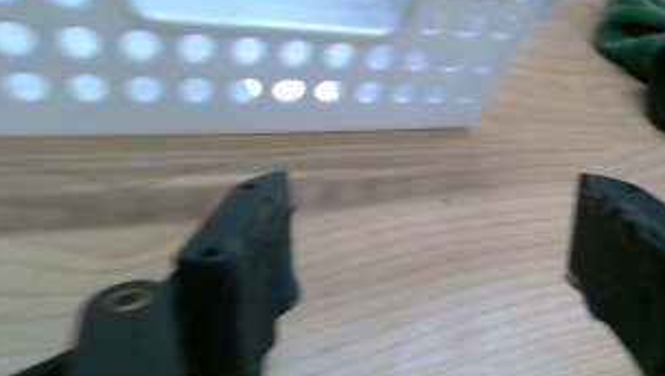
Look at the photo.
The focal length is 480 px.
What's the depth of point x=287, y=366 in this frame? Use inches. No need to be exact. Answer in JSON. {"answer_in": 5}
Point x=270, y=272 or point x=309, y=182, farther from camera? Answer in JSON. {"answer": "point x=309, y=182"}
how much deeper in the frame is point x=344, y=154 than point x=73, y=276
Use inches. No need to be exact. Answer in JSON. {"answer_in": 2}
